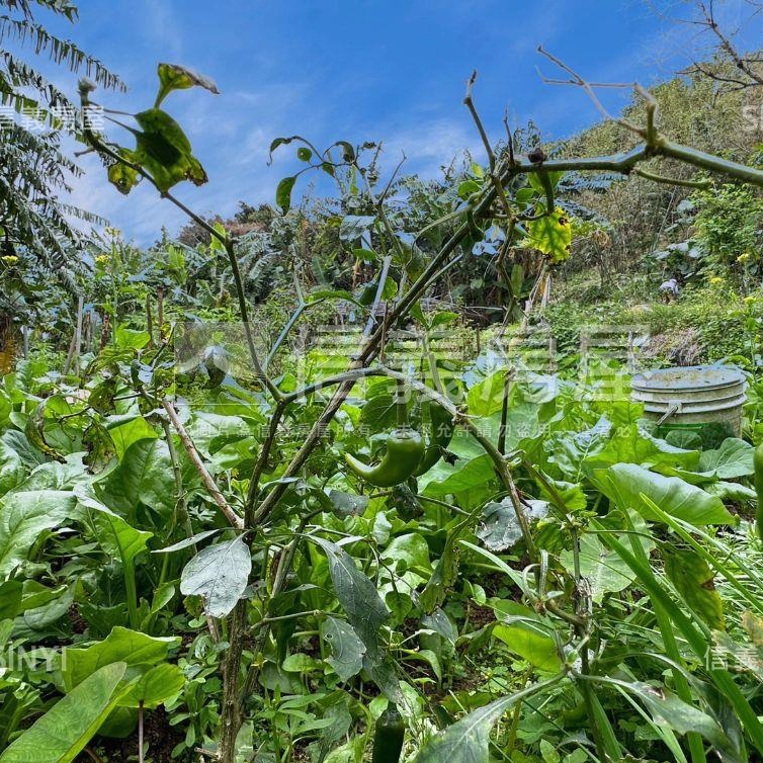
The wilted leaf seen at <219, 575>: how wide in centimetres? A rough figure will do. Format: JSON
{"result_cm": 4}

Guess how far the large broad leaf seen at <1, 543> is from the lens. I need it in centimetres. A rough figure will do. Format: JSON
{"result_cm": 64}

Please report the distance between the lens and the wilted leaf seen at <219, 575>. I need it in centimetres. A rough figure will do. Format: JSON
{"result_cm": 40}

